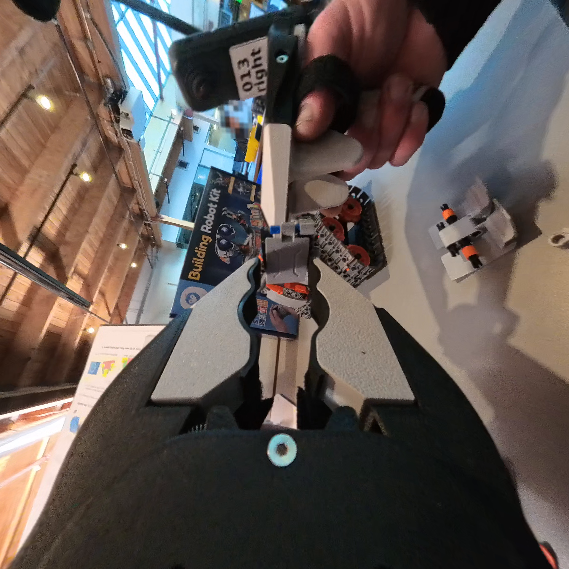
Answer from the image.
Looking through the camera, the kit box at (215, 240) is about 44 cm away.
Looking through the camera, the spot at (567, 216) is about 13 cm away.
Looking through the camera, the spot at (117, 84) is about 379 cm away.
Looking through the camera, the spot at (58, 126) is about 340 cm away.
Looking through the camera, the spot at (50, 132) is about 330 cm away.
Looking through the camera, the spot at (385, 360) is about 7 cm away.
